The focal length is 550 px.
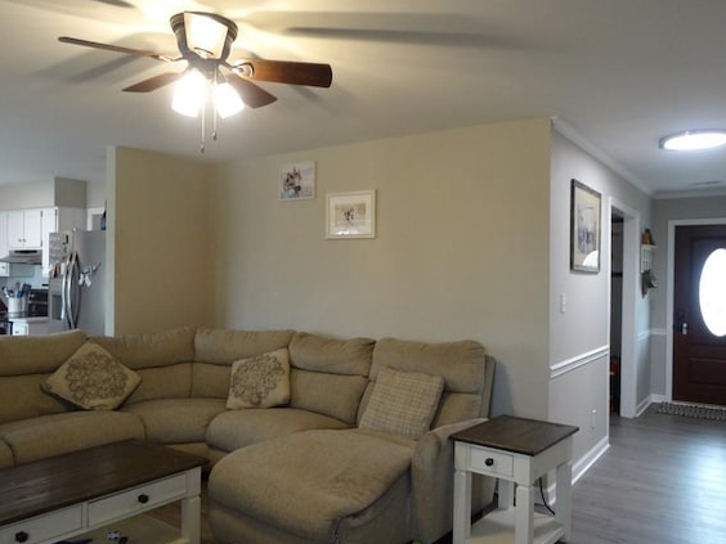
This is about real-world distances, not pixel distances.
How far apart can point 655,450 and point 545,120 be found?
119 inches

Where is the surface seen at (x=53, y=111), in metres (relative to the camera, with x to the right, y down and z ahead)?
(-1.90, -0.99, 3.44)

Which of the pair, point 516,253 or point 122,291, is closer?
point 516,253

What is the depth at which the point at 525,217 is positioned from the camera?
3434mm

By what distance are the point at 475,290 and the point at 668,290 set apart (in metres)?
3.85

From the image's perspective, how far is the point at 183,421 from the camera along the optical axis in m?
3.68

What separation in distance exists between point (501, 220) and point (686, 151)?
174cm

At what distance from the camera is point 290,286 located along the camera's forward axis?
4.59m

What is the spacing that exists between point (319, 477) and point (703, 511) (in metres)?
2.49

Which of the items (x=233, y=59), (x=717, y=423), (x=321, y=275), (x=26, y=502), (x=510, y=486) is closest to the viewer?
(x=26, y=502)

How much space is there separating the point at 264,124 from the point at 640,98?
2.25 metres

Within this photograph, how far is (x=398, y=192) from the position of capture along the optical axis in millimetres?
3973

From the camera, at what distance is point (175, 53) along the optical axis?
2.54 metres

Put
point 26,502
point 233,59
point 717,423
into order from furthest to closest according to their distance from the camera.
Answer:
point 717,423
point 233,59
point 26,502

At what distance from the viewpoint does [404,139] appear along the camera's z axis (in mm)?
3936

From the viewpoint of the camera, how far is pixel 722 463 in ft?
13.9

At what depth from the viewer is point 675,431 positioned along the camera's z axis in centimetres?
514

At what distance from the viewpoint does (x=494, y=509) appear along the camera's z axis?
321 centimetres

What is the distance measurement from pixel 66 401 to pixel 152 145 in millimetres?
2009

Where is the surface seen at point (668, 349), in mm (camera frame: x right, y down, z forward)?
(3510, 887, 6304)

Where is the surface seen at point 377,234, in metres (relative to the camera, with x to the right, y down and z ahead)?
(0.11, -0.27, 4.08)

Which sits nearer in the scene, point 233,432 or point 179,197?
point 233,432

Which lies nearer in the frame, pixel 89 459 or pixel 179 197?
pixel 89 459
